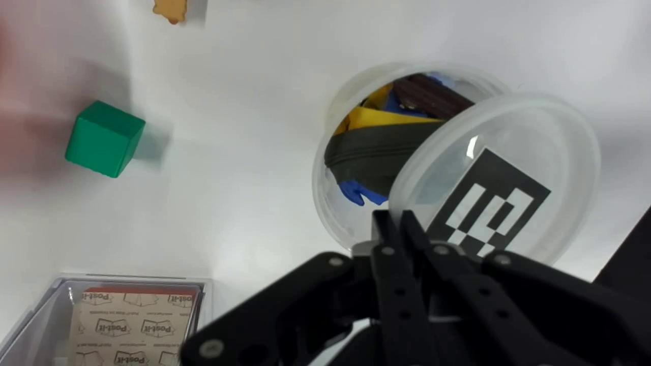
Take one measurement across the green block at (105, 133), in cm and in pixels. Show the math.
Actual size ≈ 4.0 cm
Edge pixels: (91, 169), (116, 108)
Size in pixels = √((116 - 91)² + (169 - 108)²) = 66 px
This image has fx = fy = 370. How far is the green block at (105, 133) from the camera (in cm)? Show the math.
Depth = focal length · actual size / size in pixels = 370 · 4.0 / 66 = 22.4 cm
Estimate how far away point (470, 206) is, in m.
0.174
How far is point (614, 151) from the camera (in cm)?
28.7
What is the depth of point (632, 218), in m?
0.323
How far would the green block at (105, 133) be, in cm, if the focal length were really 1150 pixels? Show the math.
Depth = focal length · actual size / size in pixels = 1150 · 4.0 / 66 = 69.7 cm
